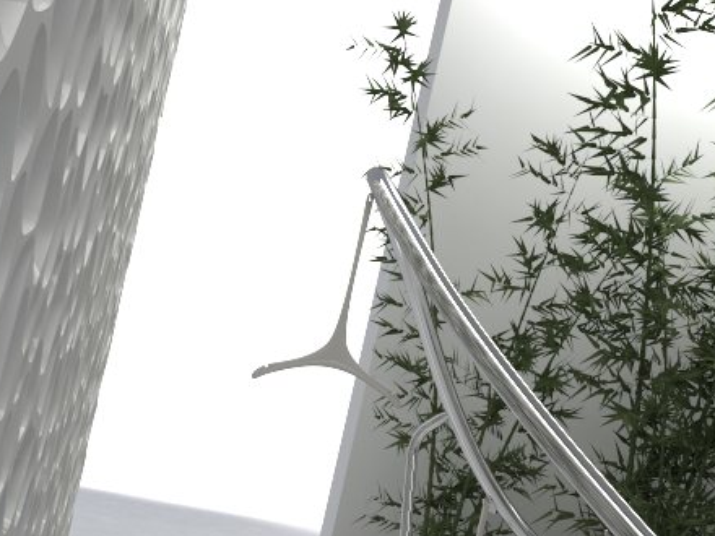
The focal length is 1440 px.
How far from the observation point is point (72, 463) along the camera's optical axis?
4.31m

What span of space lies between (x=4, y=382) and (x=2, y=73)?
761 mm

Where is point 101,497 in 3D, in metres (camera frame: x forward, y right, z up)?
(9.43, -1.62, -1.47)

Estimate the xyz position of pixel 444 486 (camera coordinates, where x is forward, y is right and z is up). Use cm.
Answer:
(697, 42, -106)

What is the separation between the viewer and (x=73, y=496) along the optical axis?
5.05 m

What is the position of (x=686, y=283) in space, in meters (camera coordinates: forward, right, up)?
(6.80, 1.58, -0.07)

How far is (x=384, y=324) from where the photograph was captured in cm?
686

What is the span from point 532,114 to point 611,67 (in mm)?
485

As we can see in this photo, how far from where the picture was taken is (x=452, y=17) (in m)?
7.17

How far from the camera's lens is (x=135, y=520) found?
8.93m

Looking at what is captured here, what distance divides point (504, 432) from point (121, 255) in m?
3.26

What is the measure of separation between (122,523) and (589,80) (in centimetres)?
387

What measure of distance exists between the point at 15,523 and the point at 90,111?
78cm

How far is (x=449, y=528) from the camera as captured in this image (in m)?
6.72

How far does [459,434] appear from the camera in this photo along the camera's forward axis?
4.98 m

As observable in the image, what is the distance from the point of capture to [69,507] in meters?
4.88

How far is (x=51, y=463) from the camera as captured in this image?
3.25 meters
